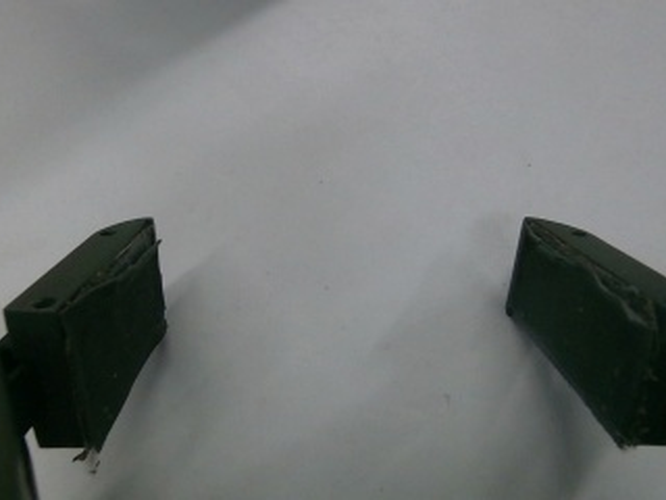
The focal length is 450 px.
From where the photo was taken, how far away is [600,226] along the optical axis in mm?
115

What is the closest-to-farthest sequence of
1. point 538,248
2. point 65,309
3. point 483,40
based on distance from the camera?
1. point 65,309
2. point 538,248
3. point 483,40

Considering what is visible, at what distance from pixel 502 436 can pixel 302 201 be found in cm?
7.0

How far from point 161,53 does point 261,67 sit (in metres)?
0.034

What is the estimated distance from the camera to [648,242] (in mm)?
113

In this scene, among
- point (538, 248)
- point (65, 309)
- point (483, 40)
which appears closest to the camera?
point (65, 309)

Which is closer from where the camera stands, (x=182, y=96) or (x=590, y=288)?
(x=590, y=288)

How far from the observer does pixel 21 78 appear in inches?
5.38

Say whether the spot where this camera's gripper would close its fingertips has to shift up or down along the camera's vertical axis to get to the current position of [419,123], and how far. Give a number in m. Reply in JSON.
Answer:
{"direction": "up", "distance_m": 0.037}

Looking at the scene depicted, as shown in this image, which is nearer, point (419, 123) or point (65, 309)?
point (65, 309)

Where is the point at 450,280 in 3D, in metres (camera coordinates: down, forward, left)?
(0.007, 0.108, -0.027)

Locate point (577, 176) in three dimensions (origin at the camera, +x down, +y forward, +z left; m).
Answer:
(-0.019, 0.122, -0.064)

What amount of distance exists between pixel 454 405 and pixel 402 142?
6.9 cm

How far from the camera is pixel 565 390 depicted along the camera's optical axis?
0.097 metres

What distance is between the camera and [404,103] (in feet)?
0.434

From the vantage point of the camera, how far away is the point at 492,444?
0.092 m

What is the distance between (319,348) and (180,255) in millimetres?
42

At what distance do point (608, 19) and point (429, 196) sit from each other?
9.2 cm

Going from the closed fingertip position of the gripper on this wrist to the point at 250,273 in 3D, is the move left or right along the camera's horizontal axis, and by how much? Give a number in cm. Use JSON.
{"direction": "left", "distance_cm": 2.3}

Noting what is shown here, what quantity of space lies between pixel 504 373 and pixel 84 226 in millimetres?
107

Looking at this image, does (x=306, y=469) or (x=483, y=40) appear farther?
(x=483, y=40)

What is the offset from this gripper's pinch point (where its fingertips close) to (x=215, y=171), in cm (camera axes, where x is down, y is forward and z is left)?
(-2.3, 0.9, 3.6)

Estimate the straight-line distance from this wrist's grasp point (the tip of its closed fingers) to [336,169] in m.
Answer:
0.025

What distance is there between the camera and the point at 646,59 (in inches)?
5.54

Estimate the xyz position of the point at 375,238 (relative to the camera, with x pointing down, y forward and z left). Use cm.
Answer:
(-0.3, 11.2, -1.0)

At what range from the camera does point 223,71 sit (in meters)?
0.137

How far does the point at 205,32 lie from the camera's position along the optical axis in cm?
14.6
